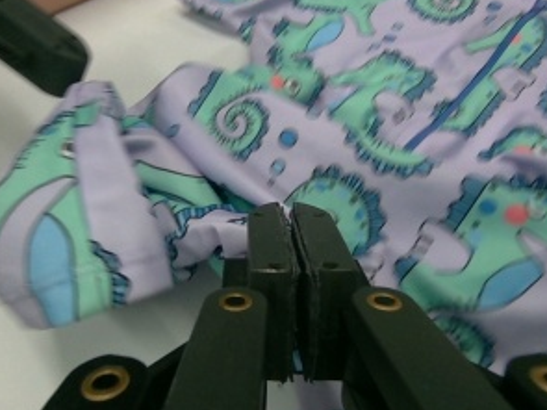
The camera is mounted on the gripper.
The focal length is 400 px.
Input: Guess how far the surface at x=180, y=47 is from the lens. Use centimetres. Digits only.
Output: 29.5
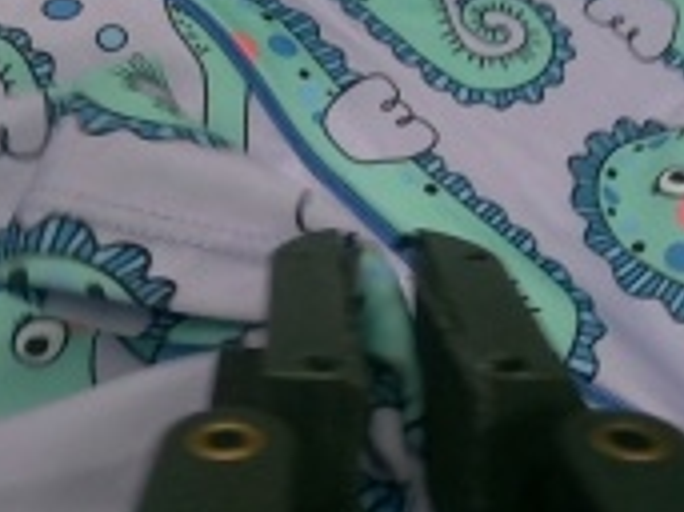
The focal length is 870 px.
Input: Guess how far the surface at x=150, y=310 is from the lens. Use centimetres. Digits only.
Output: 13.8
